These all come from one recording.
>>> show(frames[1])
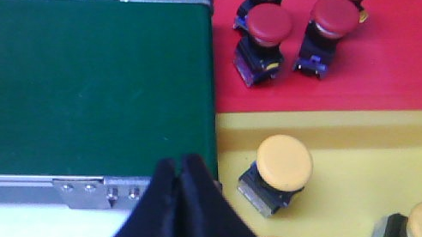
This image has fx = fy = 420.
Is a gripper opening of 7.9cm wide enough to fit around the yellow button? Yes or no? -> yes
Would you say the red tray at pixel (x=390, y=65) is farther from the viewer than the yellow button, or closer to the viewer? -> farther
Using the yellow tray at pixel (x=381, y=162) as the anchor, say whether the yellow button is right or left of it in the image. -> left
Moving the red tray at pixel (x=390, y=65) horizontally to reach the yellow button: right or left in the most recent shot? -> left
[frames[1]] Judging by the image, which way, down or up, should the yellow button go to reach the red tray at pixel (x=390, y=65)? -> up
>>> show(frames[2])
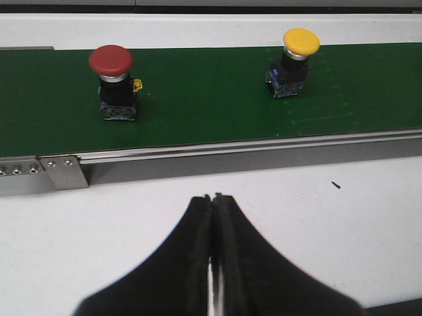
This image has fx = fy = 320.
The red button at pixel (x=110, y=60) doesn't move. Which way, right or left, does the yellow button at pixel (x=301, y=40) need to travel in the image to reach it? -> left
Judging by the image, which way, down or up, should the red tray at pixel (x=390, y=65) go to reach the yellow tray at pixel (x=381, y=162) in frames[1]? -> down
